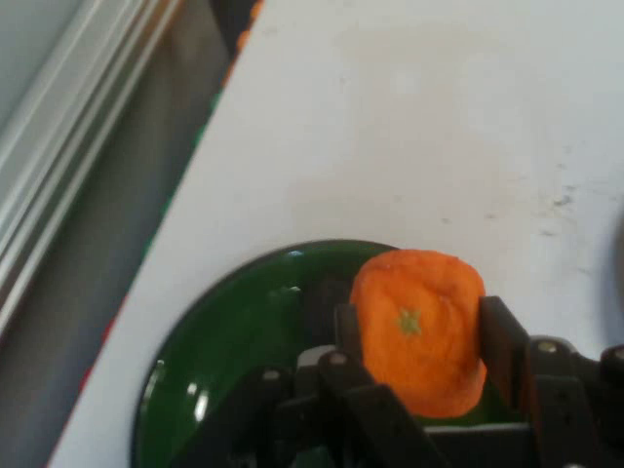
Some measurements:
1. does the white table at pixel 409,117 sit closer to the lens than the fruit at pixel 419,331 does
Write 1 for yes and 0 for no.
0
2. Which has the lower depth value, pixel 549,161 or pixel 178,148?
Closer: pixel 549,161
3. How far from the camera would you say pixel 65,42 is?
Somewhere near 49.3 centimetres.
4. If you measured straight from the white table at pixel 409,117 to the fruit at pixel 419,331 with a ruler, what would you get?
Straight line: 28.1 centimetres.
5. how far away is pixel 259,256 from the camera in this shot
That's 37.1 centimetres.
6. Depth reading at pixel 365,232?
It's roughly 40.0 centimetres from the lens.
